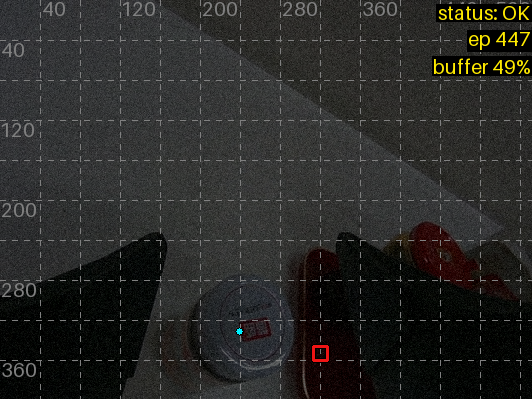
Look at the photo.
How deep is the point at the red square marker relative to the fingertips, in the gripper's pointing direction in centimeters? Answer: 0.6 cm.
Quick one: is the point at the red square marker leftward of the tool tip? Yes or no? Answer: No.
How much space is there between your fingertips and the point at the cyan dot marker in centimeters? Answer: 6.9 cm.
